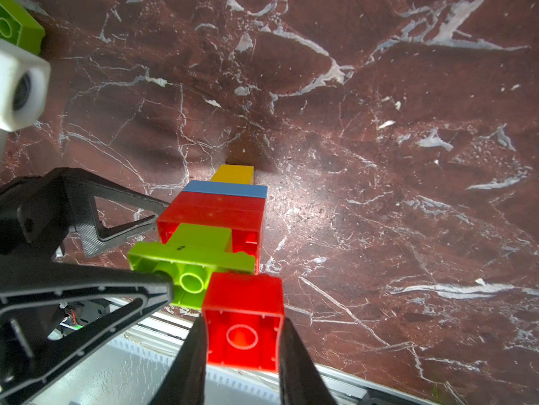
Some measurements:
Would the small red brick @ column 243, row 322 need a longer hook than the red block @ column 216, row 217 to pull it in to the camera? No
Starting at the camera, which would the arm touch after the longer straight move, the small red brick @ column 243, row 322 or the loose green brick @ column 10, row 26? The loose green brick
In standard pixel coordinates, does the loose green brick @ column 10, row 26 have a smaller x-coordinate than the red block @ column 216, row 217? Yes
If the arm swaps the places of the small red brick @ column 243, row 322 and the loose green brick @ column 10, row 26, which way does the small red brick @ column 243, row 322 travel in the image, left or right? Left
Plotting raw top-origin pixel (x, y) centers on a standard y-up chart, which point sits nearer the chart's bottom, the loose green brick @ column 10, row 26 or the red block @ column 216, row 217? The loose green brick
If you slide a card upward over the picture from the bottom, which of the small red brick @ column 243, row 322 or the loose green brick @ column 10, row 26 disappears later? The loose green brick
